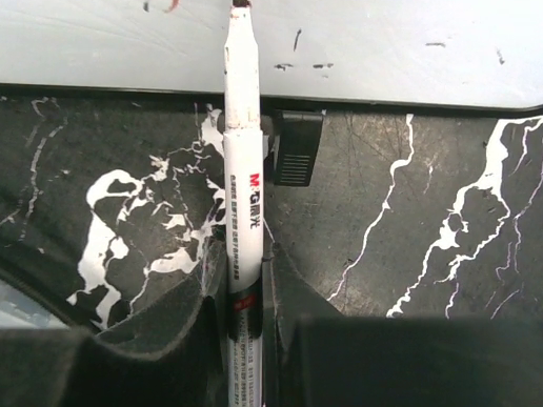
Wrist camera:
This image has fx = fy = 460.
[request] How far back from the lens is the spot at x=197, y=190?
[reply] 17.9 centimetres
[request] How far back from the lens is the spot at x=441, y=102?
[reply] 14.8 centimetres
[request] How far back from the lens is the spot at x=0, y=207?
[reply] 17.8 centimetres
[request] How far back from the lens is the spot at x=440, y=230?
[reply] 18.4 centimetres
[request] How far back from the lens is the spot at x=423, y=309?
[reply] 18.9 centimetres
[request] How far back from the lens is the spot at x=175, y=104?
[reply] 17.4 centimetres
